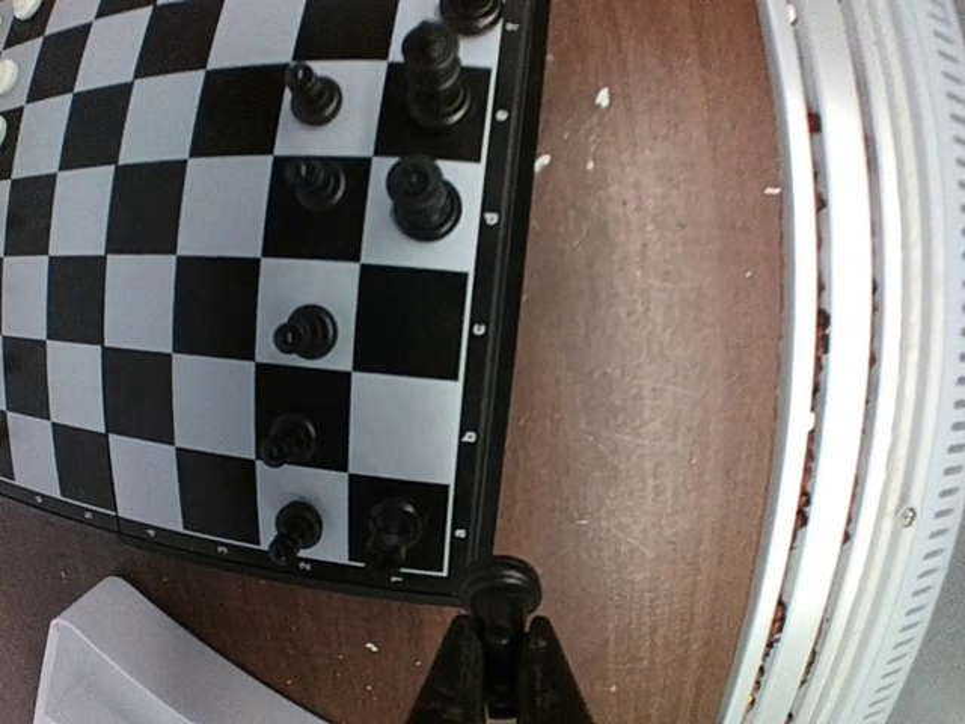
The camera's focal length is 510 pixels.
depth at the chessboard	5.4in
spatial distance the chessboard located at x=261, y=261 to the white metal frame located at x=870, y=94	9.5in
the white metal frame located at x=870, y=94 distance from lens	5.9in
